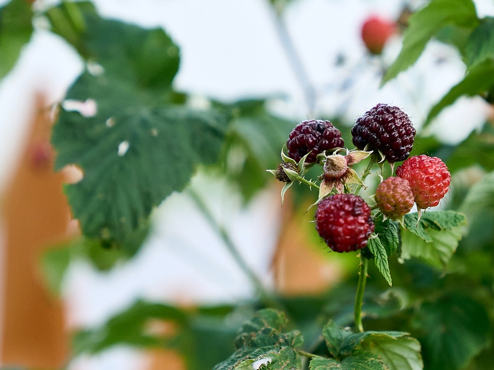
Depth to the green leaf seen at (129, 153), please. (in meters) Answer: Maybe 0.312 m.
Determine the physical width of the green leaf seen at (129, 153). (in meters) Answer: That'd be about 0.048 m.
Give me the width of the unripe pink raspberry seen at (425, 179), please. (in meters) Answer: Just about 0.012 m.
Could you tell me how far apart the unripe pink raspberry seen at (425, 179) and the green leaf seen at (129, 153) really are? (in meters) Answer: Around 0.124 m.
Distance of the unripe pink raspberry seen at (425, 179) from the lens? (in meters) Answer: About 0.228 m.
